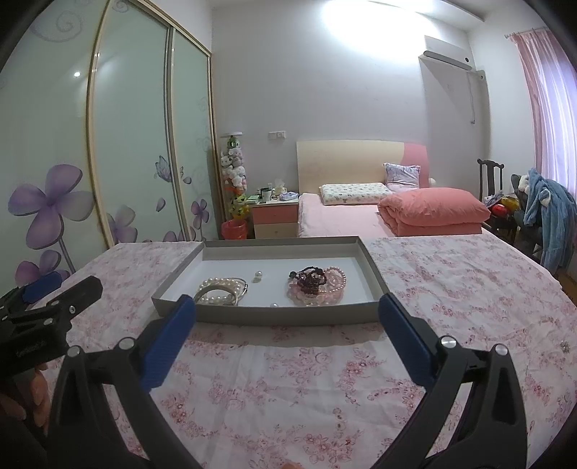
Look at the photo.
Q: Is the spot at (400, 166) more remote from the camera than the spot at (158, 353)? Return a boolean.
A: true
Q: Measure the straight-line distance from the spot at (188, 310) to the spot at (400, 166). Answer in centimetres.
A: approx. 240 cm
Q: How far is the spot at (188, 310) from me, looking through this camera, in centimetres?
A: approx. 10 cm
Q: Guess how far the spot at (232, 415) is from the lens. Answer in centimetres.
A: approx. 15 cm
